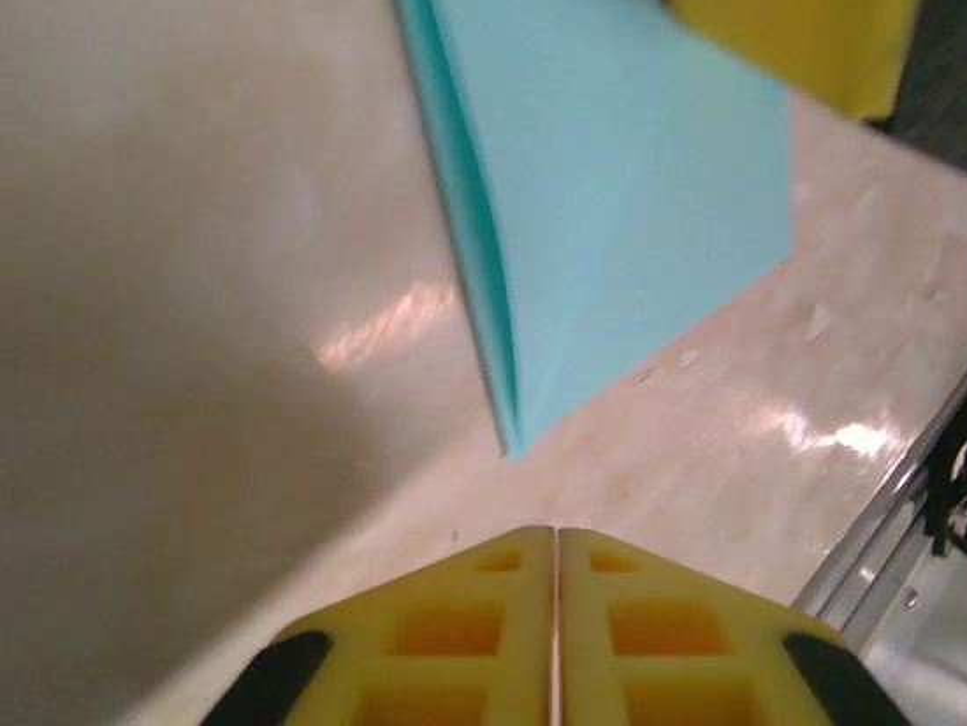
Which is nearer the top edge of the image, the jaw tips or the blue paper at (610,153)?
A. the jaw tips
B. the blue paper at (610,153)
B
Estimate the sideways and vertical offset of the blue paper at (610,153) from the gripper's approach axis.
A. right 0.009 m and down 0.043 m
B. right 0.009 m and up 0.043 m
B
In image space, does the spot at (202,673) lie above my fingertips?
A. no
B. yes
A
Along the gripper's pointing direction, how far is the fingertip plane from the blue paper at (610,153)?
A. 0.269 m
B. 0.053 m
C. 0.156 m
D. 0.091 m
B
